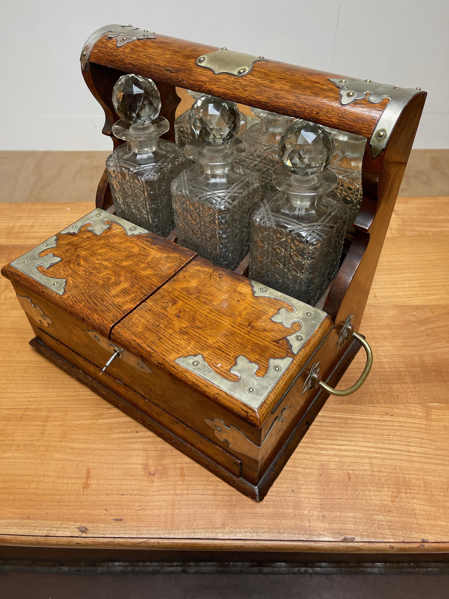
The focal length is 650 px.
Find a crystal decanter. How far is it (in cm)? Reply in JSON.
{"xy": [300, 219], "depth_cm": 60.1}
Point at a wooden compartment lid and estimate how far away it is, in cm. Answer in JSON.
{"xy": [226, 338], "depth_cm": 58.4}
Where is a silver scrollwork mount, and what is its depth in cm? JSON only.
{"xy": [375, 97], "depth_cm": 52.4}
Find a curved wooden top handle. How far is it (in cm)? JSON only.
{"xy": [244, 88], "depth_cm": 56.5}
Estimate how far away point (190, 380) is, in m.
0.56
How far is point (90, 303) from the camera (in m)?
0.63
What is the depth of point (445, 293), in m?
0.83
